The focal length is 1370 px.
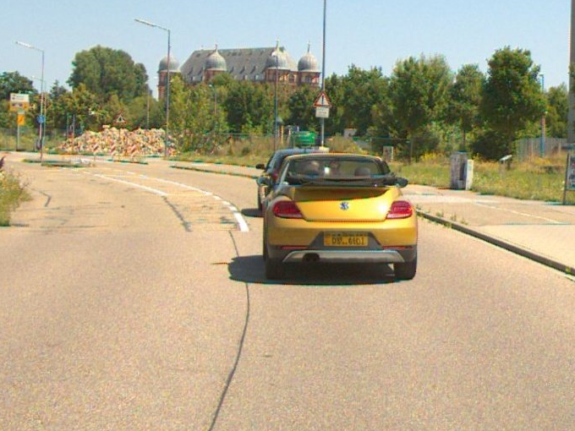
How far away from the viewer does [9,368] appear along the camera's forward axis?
10.1m

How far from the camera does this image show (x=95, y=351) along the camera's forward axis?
1084 cm

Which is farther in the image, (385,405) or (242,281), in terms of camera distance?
(242,281)

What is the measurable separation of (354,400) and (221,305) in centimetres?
517

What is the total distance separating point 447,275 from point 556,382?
767 cm

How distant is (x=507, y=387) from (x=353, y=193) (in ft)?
21.8

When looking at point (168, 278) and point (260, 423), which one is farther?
point (168, 278)

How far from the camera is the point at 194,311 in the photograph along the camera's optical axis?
13253 mm

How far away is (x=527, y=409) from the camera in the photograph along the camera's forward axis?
8.22 meters

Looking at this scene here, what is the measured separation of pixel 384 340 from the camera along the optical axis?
1146cm

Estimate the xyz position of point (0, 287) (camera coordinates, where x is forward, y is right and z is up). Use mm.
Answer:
(15705, -3177, -758)

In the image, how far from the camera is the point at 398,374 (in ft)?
31.5

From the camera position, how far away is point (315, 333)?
11617mm

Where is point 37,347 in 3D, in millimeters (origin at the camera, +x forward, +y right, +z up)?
(11059, -1948, -983)

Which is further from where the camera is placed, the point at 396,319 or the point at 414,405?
the point at 396,319

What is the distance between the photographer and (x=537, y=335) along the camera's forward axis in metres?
11.5

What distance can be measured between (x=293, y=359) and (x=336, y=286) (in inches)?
206

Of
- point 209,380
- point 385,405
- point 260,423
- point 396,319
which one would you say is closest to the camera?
point 260,423

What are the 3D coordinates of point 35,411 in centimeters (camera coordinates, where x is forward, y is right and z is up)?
(839, -148, -111)

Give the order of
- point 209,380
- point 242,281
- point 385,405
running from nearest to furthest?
point 385,405 → point 209,380 → point 242,281

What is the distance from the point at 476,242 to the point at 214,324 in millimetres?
10518

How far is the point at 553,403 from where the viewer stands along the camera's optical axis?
8.50 meters

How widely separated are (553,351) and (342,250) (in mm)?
4753
